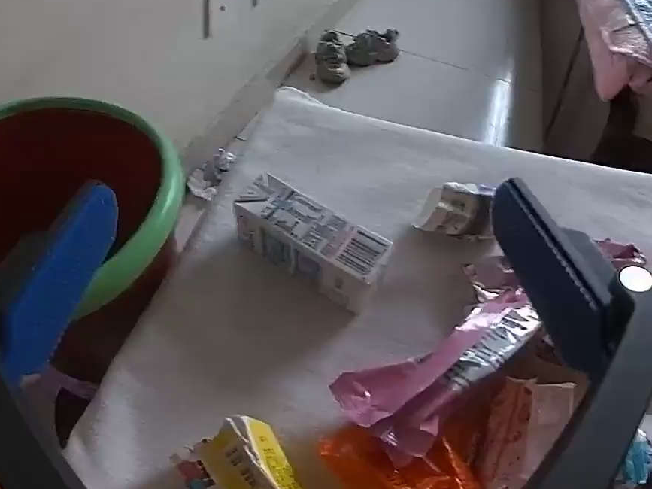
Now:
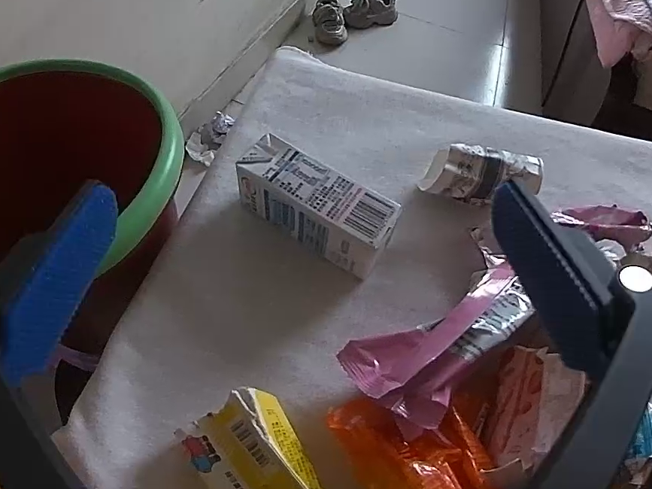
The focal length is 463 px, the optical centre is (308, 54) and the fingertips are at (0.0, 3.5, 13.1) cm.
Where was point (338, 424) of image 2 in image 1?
[328, 452]
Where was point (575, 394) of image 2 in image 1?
[563, 423]
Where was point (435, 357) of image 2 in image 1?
[424, 388]
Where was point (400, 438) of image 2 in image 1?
[390, 466]
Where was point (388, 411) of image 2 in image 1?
[377, 440]
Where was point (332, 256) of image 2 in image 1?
[326, 291]
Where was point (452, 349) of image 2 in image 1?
[441, 380]
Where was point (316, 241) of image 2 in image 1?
[311, 277]
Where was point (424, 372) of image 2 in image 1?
[413, 402]
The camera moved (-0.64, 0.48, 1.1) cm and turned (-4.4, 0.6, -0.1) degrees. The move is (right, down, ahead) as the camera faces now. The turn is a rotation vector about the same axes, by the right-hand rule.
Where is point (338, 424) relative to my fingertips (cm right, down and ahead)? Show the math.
Same point in image 1: (328, 452)
Lens distortion: too large to triangulate
Depth by eye ≈ 17.8 cm
Right of the camera ≈ 1.5 cm
Down from the camera ≈ 18.7 cm
From the fingertips = (right, down, depth) − fingertips = (1.5, 18.7, 17.8) − (0.0, 3.5, 13.1) = (1.5, 15.2, 4.7) cm
Would closing now pinch that exact spot? no
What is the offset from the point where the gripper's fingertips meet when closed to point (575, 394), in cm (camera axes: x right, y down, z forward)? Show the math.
Same point in image 1: (563, 423)
Lens distortion: significant, but it mostly cancels in the depth
Without the rotation = (563, 423) rotated by (4.4, -0.6, 0.1) degrees = (542, 367)
Shift in x = 542 − 575 = -33 px
Pixels from centre = 542 − 308 = 234 px
Depth = (focal length × move right − pixels from centre × move ahead) ÷ shift = (463 × (-0.64) − 234 × 1.1) ÷ (-33) = (-296.32 − 257.4) ÷ (-33) = -553.72 ÷ (-33) = 16.8 cm
Right of the camera ≈ 14.6 cm
Down from the camera ≈ 18.5 cm
From the fingertips = (right, down, depth) − fingertips = (14.6, 18.5, 16.8) − (0.0, 3.5, 13.1) = (14.6, 15.0, 3.7) cm
Would closing now pinch that exact spot? no
